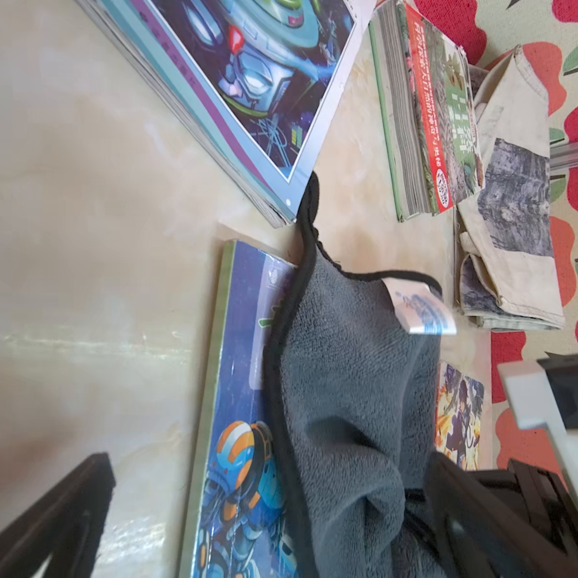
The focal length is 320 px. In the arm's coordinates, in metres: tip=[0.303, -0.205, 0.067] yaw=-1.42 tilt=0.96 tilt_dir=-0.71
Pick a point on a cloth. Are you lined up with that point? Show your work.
Cloth: at (349, 388)
Going straight down, the gripper lands at: (169, 424)
Error right in the image ≈ 0.088 m
Error up in the image ≈ 0.005 m
Image right, in the arm's axes = (cos(yaw), sin(yaw)) = (cos(-1.42), sin(-1.42)) = (0.150, -0.989)
Image up, in the arm's axes = (-sin(yaw), cos(yaw)) = (0.989, 0.150)
Move = error right × image right + error up × image up = 0.088 × (0.150, -0.989) + 0.005 × (0.989, 0.150) = (0.018, -0.086) m
Goal = tip + move = (0.303, -0.205) + (0.018, -0.086) = (0.321, -0.291) m
Length of the move = √(0.018² + (-0.086)²) = 0.088 m
Lined up (within 0.02 m)? 0.088 ≥ 0.02, so no
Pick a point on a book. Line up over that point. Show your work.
Book: at (246, 65)
Going straight down, the gripper lands at: (169, 424)
Error right in the image ≈ 0.035 m
Error up in the image ≈ 0.163 m
Image right, in the arm's axes = (cos(yaw), sin(yaw)) = (cos(-1.42), sin(-1.42)) = (0.150, -0.989)
Image up, in the arm's axes = (-sin(yaw), cos(yaw)) = (0.989, 0.150)
Move = error right × image right + error up × image up = 0.035 × (0.150, -0.989) + 0.163 × (0.989, 0.150) = (0.166, -0.010) m
Goal = tip + move = (0.303, -0.205) + (0.166, -0.010) = (0.469, -0.215) m
Length of the move = √(0.166² + (-0.010)²) = 0.166 m
Lined up before the move (within 0.02 m)? 0.166 ≥ 0.02, so no
